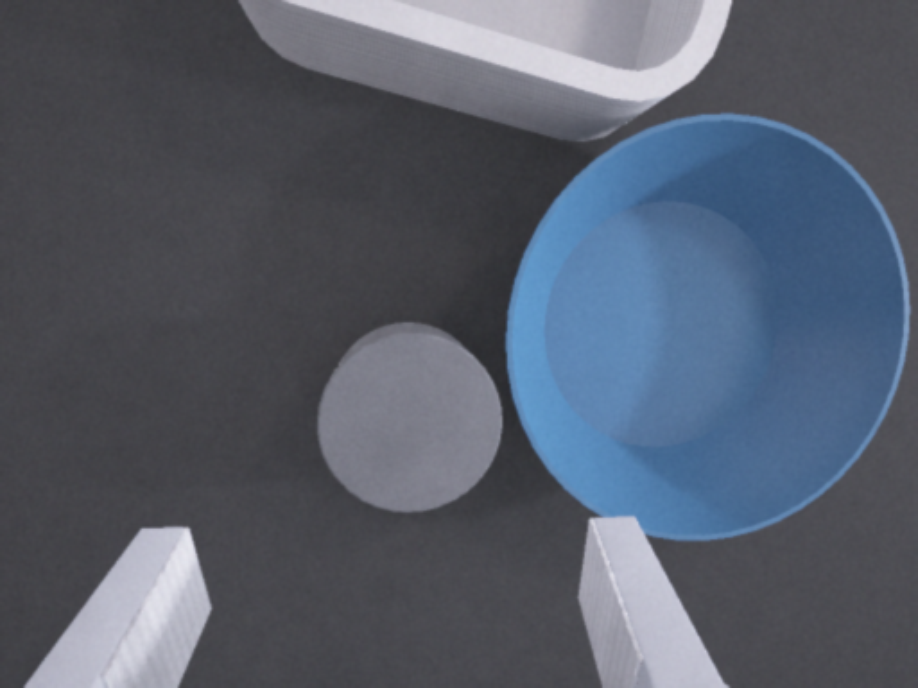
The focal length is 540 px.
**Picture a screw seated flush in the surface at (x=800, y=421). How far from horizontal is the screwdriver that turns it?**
31°.

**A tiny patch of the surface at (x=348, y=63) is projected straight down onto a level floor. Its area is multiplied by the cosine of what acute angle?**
90°.

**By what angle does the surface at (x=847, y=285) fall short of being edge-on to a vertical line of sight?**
30°.

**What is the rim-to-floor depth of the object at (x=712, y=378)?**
1.2 in.

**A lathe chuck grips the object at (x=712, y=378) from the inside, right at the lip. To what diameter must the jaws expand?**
4.6 in.

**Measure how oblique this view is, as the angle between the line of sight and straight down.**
10°.

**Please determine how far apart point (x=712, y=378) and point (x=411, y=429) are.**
4.3 in.

